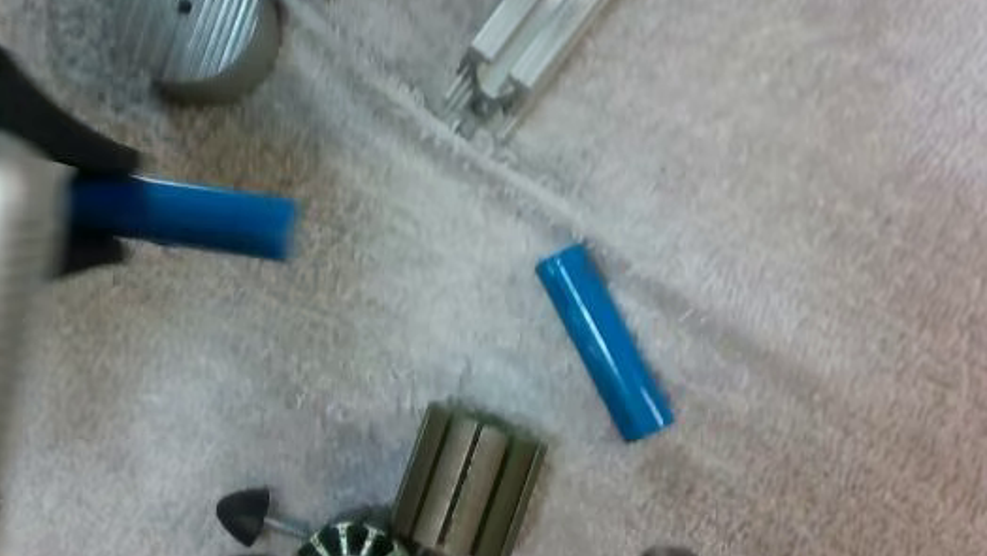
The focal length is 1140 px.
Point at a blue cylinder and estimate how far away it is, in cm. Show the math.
Pixel: (641, 411)
Edge pixels: (558, 253), (651, 431)
Span in pixels = √((651 − 558)² + (431 − 253)²) = 201 px
Real span ≈ 6.3 cm
Distance = focal length × real span / span in pixels = 1140 × 6.3 / 201 = 35.7 cm
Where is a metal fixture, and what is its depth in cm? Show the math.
Pixel: (462, 504)
Edge pixels: (409, 465), (527, 505)
Span in pixels = √((527 − 409)² + (505 − 465)²) = 125 px
Real span ≈ 3.8 cm
Distance = focal length × real span / span in pixels = 1140 × 3.8 / 125 = 34.7 cm
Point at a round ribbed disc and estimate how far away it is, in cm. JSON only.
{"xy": [198, 23], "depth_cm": 36.9}
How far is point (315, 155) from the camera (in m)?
0.392
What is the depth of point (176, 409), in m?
0.394
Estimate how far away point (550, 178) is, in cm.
37.9
